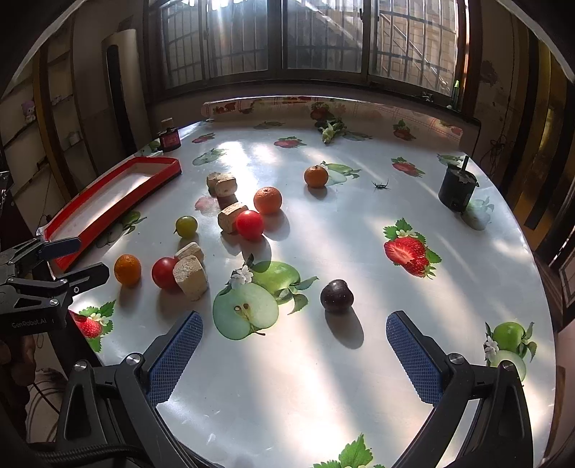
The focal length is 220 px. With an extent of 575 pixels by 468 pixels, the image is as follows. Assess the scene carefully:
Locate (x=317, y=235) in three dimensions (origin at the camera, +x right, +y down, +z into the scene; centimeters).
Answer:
(2.7, -1.4, 25.3)

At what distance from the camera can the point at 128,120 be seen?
1.31 metres

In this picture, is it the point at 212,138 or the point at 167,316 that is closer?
the point at 167,316

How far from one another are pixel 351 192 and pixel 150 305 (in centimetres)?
30.2

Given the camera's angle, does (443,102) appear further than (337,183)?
Yes

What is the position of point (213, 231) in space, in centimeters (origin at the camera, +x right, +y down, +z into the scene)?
(-9.8, -2.0, 25.9)

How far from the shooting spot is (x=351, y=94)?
1.09 meters

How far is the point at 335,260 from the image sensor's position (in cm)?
22.6

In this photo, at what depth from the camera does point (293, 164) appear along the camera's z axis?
38.7 cm

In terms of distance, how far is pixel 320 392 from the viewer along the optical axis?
0.14 metres

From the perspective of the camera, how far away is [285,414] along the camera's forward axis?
12.5cm

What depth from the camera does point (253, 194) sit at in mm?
315

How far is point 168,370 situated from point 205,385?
0.09 metres

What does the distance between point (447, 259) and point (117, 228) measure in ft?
1.56

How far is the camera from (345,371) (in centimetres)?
14.7

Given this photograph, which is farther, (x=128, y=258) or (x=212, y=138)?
(x=212, y=138)

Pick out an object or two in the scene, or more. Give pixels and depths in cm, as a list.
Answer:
- plum [337, 295]: 17.2 cm
- red tray [108, 212]: 25.2 cm
- small dark bottle [170, 137]: 48.0 cm
- black cup-shaped holder [455, 189]: 27.5 cm

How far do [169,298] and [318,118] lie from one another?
65.7 centimetres
